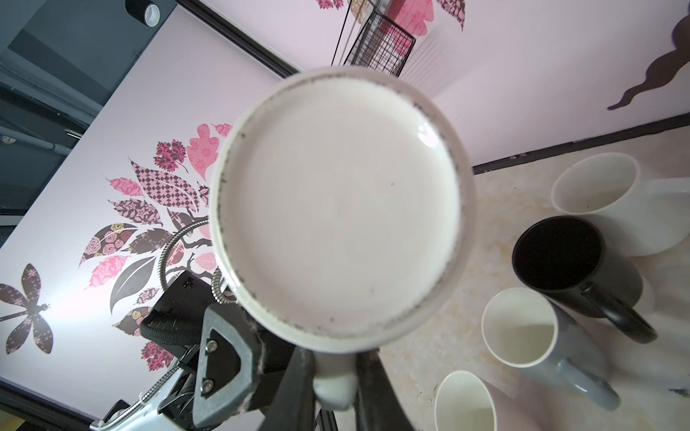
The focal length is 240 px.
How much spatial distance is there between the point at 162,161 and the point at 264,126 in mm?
770

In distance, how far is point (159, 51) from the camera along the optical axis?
683 millimetres

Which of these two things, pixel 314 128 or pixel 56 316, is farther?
pixel 56 316

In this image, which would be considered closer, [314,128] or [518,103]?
[314,128]

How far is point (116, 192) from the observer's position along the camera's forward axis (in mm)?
650

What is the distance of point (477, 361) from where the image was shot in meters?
0.386

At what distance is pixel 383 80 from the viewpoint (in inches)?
2.47

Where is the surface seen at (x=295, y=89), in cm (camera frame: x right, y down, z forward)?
(-1.1, -2.9, 6.5)

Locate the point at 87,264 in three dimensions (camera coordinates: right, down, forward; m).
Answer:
(-0.645, 0.147, 0.630)

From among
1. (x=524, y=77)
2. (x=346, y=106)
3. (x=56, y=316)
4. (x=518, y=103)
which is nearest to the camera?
(x=346, y=106)

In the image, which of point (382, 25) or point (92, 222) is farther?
point (92, 222)

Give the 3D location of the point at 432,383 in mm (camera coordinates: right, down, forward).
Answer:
(177, 303, 437)

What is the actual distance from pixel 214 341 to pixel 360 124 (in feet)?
0.563

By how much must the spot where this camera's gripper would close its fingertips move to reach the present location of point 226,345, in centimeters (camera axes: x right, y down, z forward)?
(-7.3, 4.0, 7.1)

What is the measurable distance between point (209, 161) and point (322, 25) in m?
0.452

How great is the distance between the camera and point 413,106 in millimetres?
62

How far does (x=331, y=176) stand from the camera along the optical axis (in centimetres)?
6.6

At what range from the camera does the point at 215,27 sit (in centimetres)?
70.0

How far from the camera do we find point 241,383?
0.126m

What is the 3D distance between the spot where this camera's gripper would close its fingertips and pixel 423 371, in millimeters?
481

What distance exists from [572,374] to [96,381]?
96.5 centimetres

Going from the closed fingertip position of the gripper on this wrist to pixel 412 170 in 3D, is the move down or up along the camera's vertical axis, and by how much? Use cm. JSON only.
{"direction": "up", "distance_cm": 5.9}

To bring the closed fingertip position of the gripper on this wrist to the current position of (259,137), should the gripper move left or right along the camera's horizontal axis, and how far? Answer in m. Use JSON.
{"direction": "left", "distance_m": 0.020}

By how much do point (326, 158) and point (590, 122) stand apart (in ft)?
1.847

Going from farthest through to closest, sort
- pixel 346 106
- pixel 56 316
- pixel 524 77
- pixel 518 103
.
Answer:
pixel 56 316, pixel 518 103, pixel 524 77, pixel 346 106

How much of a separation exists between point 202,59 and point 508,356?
913mm

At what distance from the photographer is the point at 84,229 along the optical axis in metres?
0.632
